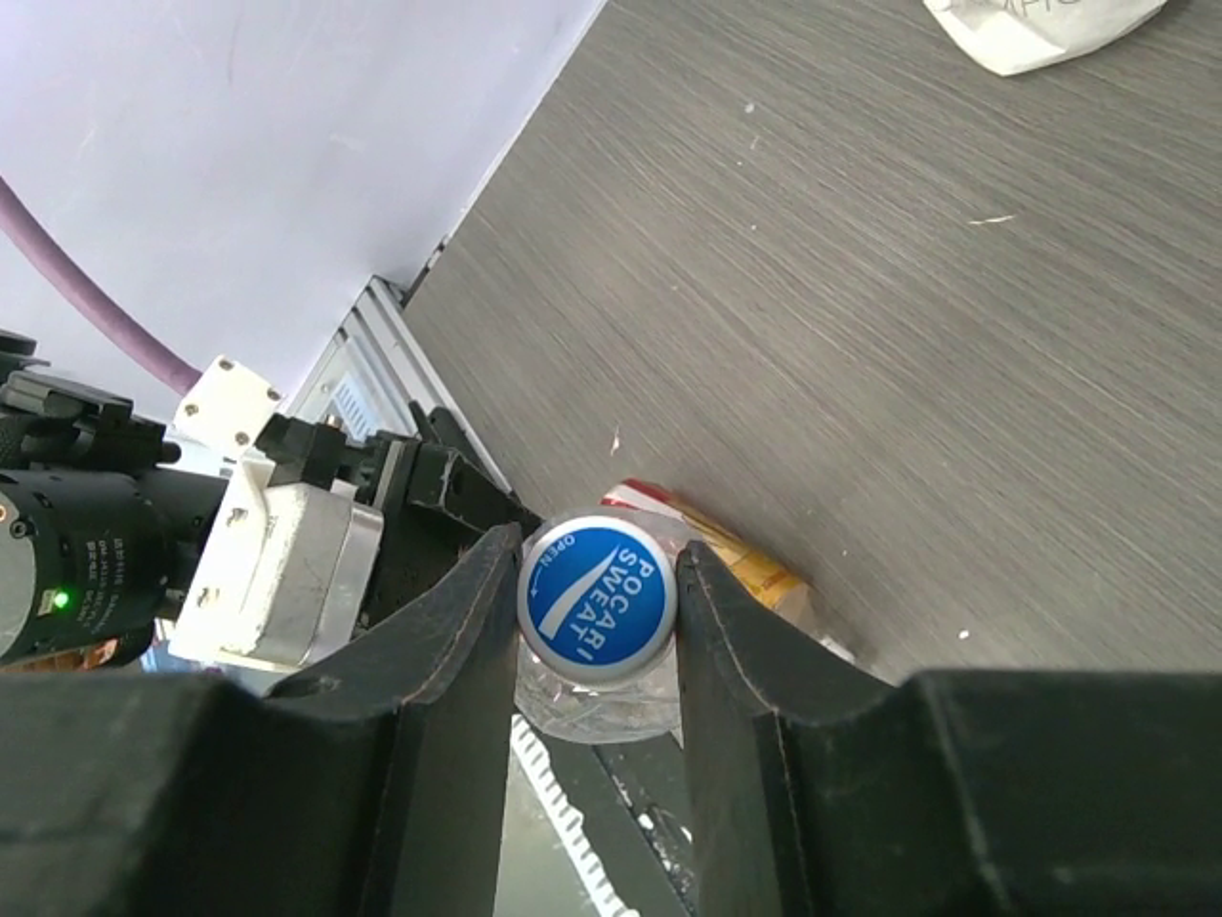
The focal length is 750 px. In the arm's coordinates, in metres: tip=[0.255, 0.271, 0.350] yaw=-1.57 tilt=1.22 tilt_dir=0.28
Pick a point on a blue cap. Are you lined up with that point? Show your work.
Blue cap: at (596, 587)
Going straight down, the gripper lands at: (599, 548)
Gap right in the image ≈ 0.008 m
Gap up in the image ≈ -0.009 m
Image right, in the arm's axes = (cos(yaw), sin(yaw)) = (cos(-1.57), sin(-1.57)) = (0.001, -1.000)
Image up, in the arm's axes = (-sin(yaw), cos(yaw)) = (1.000, 0.001)
Move = gap right · image right + gap up · image up = 0.008 · (0.001, -1.000) + (-0.009) · (1.000, 0.001) = (-0.009, -0.008) m
Goal = tip + move = (0.255, 0.271) + (-0.009, -0.008) = (0.246, 0.263) m
Length of the move = √((-0.009)² + (-0.008)²) = 0.012 m
Lined up (within 0.02 m)? 0.012 < 0.02, so yes
